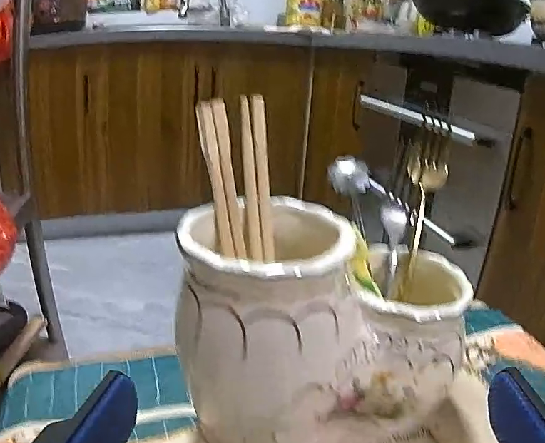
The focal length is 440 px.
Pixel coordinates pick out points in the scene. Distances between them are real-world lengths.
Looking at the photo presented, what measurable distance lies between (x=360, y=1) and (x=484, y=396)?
181.8 cm

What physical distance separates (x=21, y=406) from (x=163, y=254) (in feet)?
4.307

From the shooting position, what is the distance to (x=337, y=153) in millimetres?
1415

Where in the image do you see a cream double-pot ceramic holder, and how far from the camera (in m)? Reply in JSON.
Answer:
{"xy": [314, 337], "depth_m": 0.185}

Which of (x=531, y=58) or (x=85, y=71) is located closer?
(x=531, y=58)

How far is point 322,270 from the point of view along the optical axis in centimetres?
17.5

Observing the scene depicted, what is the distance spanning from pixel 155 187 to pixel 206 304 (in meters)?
1.493

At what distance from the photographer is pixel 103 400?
9.3cm

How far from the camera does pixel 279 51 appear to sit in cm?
152.9

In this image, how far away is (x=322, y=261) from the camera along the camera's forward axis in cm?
17.8

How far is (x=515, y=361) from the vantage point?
0.307 metres

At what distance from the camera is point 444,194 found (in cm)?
87.1

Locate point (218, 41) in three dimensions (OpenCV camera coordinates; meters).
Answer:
(-0.198, -0.639, 1.464)

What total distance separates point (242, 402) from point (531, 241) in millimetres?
633

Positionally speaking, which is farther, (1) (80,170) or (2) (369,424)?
(1) (80,170)

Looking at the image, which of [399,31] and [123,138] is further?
[399,31]

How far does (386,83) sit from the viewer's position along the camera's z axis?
1081 millimetres

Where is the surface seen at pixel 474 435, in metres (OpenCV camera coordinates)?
(0.131, 0.138, 0.239)
